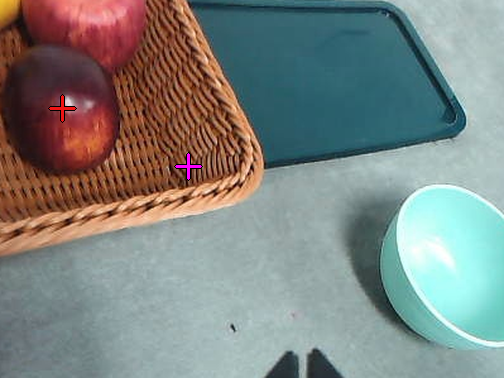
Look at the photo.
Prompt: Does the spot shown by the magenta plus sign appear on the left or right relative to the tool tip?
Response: left

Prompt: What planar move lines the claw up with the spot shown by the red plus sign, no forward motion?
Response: left by 12.3 centimeters, up by 2.7 centimeters

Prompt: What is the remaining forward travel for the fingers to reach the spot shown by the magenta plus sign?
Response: 25.1 centimeters

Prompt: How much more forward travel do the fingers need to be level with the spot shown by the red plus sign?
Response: 19.0 centimeters

